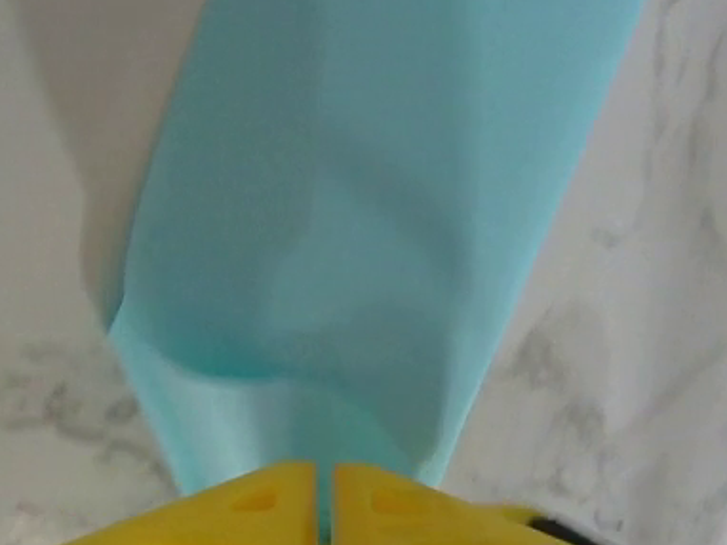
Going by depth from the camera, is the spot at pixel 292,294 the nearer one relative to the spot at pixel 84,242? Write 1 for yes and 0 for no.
0
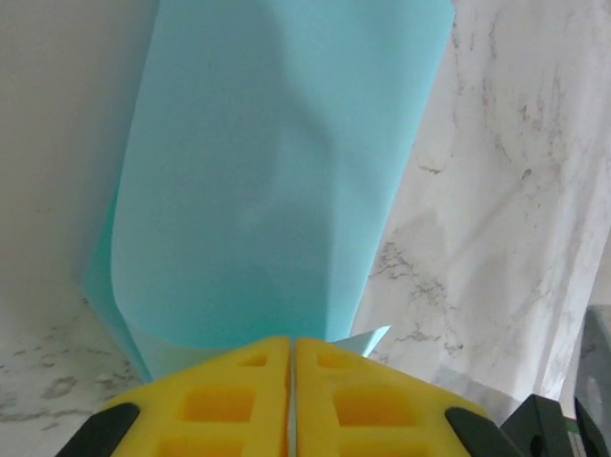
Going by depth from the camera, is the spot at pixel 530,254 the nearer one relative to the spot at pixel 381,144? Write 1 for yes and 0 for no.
0
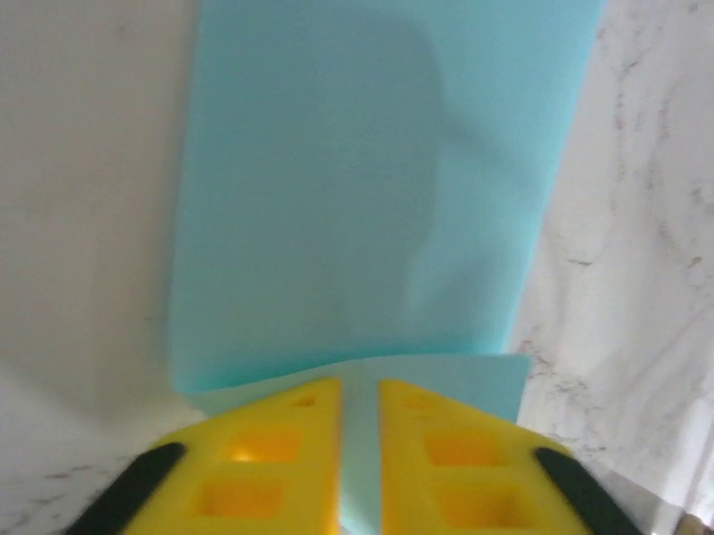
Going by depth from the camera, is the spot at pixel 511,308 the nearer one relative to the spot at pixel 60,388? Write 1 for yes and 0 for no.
0
